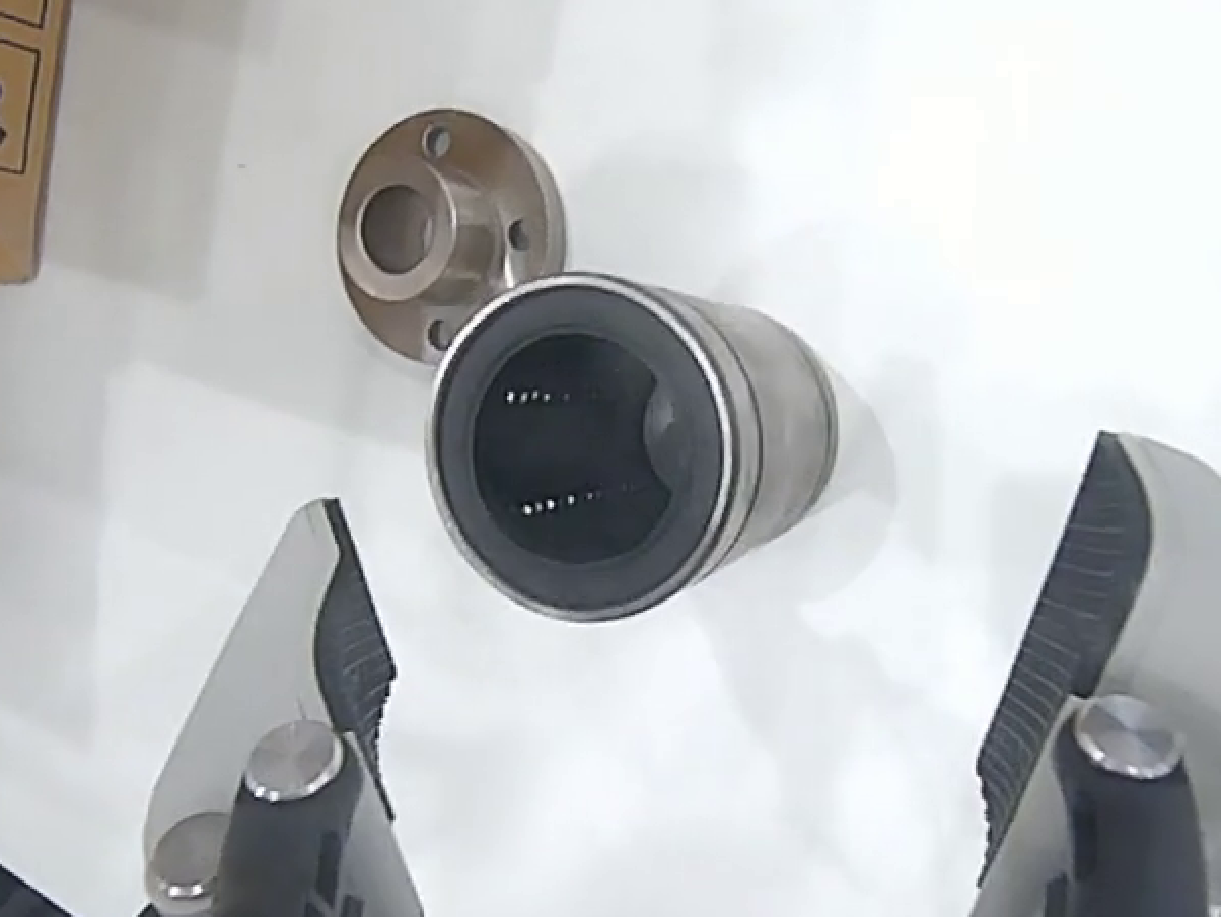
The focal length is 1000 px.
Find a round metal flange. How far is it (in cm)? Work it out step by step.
Location: (449, 214)
Opposite edges: (348, 291), (534, 155)
Size in the image = sqrt((534 - 348)^2 + (291 - 155)^2) = 230 px
Real size ≈ 5.0 cm
Depth = focal length * real size / size in the image = 1000 * 5.0 / 230 = 21.7 cm
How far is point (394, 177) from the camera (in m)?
0.208
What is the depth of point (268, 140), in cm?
24.3
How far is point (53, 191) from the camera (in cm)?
26.9
